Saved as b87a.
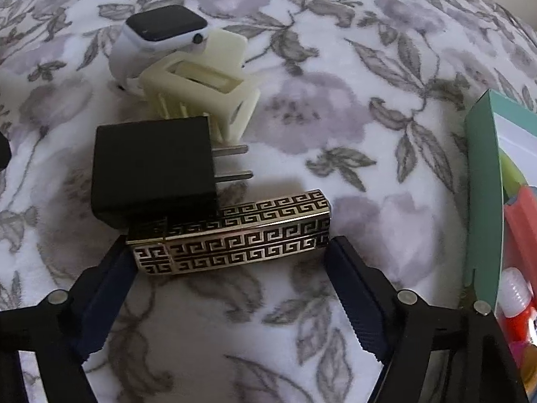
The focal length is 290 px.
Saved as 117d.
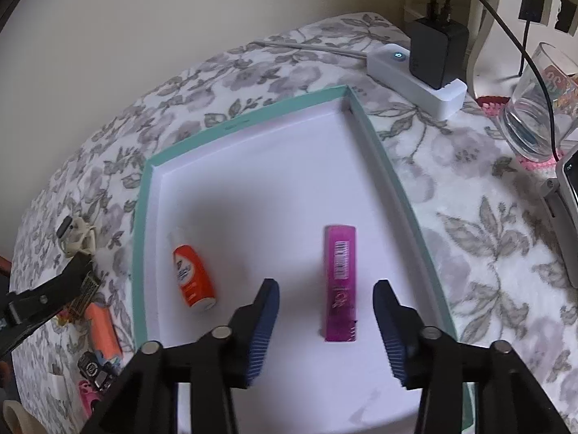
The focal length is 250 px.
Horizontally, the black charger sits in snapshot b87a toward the left.
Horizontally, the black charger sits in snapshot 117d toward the right.
